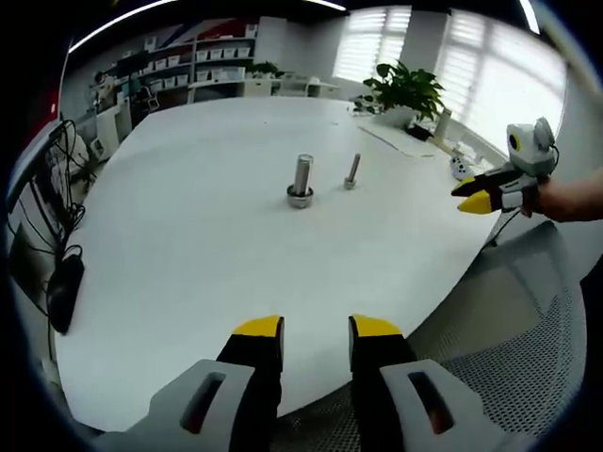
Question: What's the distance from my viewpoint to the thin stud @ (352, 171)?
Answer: Around 30.3 cm.

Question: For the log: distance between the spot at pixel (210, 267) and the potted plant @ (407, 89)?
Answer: Roughly 102.3 cm.

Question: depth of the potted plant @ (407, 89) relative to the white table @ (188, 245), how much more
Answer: The potted plant @ (407, 89) sits 50.0 cm further back.

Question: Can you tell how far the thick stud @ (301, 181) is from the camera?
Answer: I'd estimate 24.4 cm.

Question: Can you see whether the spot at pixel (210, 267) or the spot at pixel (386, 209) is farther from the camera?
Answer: The spot at pixel (386, 209) lies farther out.

